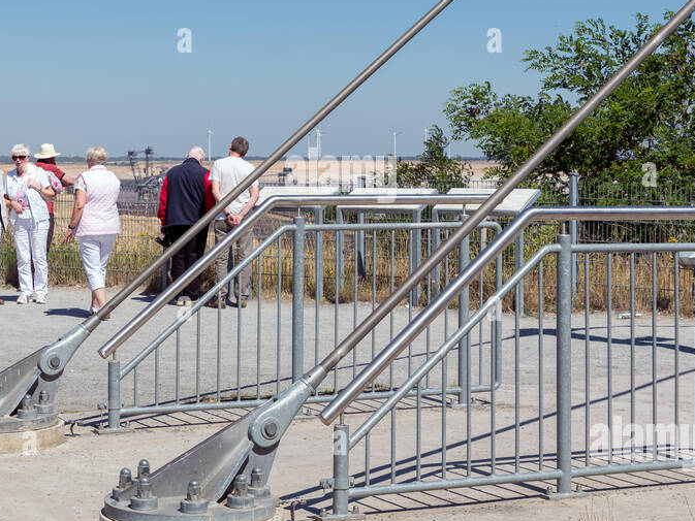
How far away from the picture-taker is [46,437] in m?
7.69

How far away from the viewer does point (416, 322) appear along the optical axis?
5.70 m

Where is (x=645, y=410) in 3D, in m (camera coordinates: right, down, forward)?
(1.98, 0.99, 8.98)

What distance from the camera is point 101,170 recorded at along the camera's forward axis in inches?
574

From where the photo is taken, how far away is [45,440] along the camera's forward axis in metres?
7.69

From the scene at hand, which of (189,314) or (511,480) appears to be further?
(189,314)

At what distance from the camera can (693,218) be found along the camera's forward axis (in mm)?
6916

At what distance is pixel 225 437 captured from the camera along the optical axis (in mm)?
5813

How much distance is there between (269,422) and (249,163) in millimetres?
9952

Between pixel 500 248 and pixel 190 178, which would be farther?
pixel 190 178

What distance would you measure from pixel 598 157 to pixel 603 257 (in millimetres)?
4977

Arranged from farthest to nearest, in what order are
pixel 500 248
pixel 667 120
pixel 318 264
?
pixel 667 120, pixel 318 264, pixel 500 248

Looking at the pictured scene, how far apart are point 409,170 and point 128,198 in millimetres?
23620

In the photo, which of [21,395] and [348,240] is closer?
[21,395]

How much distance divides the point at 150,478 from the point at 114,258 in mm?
13971

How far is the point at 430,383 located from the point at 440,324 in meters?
2.43

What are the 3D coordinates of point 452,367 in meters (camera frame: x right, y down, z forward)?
(0.82, 0.84, 10.52)

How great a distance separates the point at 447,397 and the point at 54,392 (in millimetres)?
2983

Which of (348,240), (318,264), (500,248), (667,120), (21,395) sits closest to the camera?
(500,248)

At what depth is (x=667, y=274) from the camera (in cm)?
1695

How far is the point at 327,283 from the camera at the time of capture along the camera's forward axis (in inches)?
686

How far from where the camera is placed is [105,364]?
11.4 meters

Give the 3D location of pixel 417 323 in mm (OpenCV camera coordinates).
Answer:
(295, 264, 5667)
